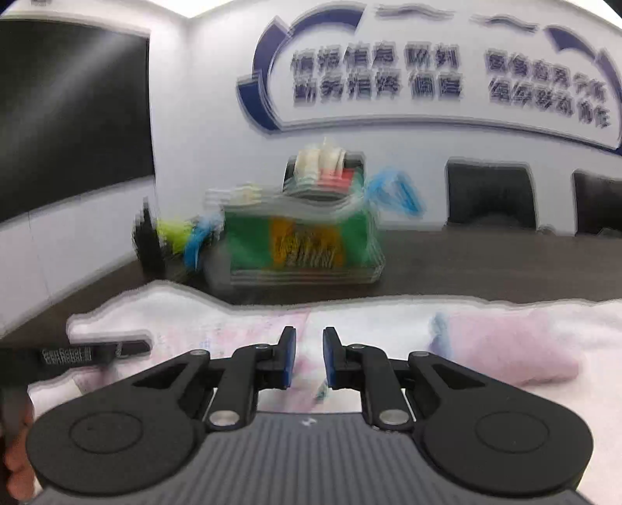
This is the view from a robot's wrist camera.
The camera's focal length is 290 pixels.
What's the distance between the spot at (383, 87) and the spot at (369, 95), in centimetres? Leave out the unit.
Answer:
13.9
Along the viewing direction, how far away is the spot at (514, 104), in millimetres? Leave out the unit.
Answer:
1709
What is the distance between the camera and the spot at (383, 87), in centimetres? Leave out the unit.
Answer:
201.9
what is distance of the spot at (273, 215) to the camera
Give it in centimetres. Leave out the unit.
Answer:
46.2
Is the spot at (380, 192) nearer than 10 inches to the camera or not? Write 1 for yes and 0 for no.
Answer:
0
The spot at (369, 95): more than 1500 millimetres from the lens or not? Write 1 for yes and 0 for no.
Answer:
1
